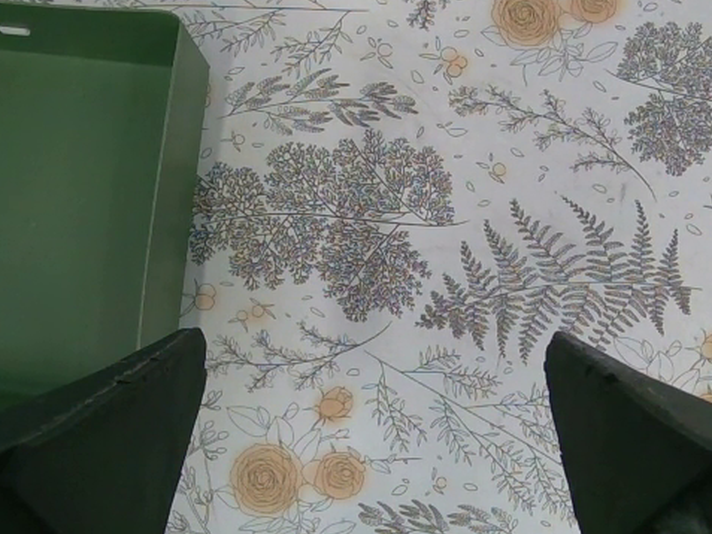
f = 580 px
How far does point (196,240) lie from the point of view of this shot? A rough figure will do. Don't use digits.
thirty-three centimetres
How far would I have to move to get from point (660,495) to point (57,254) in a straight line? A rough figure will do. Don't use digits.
thirty-two centimetres
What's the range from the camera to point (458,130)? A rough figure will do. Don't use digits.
thirty-three centimetres
